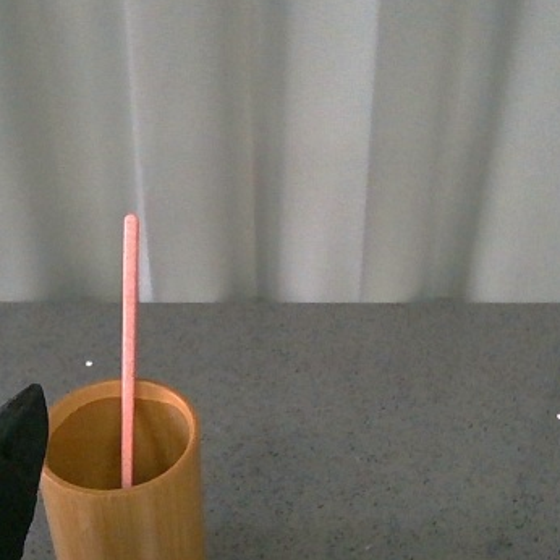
Distance between end-effector fingertips and the cup? Report lengths in centimeters. -> About 24.0 cm.
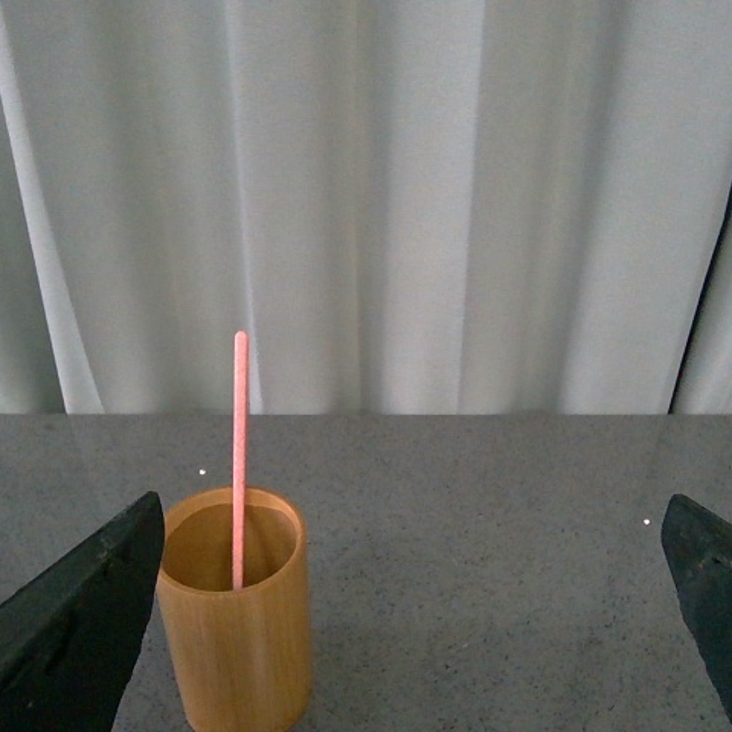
Distance between end-effector fingertips and the cup? Report lengths in centimeters. -> About 23.9 cm.
